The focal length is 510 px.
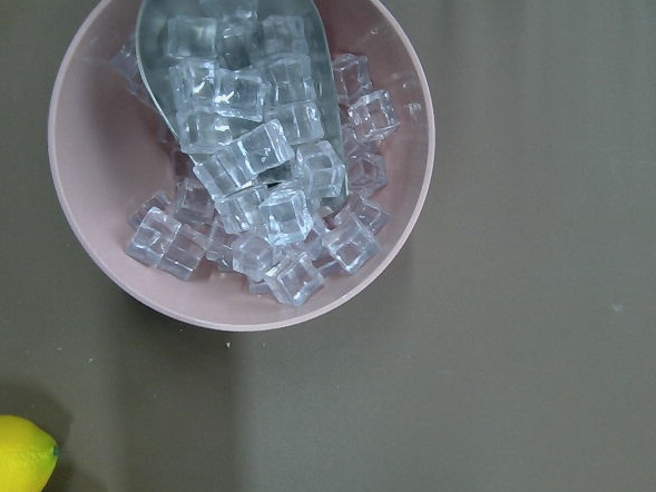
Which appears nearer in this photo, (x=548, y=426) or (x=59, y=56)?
(x=59, y=56)

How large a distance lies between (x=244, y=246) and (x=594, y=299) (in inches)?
10.05

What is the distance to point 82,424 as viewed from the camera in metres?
0.370

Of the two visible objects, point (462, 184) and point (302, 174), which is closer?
point (302, 174)

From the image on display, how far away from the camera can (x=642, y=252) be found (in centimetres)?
37.1

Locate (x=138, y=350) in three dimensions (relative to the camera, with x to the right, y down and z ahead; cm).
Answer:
(-13.5, 7.4, 36.8)

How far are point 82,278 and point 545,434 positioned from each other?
1.153 ft

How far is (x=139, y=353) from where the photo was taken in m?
0.368

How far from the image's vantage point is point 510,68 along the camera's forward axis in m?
0.361

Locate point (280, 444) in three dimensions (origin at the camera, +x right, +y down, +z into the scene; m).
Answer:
(-0.035, 0.144, 0.374)

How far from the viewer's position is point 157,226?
29.9cm

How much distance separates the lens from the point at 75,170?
0.906 ft

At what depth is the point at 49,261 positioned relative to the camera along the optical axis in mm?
363

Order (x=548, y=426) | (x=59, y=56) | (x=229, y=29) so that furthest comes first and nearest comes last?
(x=548, y=426) → (x=59, y=56) → (x=229, y=29)

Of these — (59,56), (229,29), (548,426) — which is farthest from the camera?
(548,426)

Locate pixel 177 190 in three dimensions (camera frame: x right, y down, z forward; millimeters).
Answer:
(-94, -34, 320)

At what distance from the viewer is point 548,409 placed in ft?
1.237

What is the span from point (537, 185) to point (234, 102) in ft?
0.728

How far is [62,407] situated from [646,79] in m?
0.477

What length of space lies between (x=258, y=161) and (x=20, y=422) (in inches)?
9.73

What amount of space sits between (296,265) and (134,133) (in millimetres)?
136

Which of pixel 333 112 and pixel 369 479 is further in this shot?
pixel 369 479

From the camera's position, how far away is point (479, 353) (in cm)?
37.3
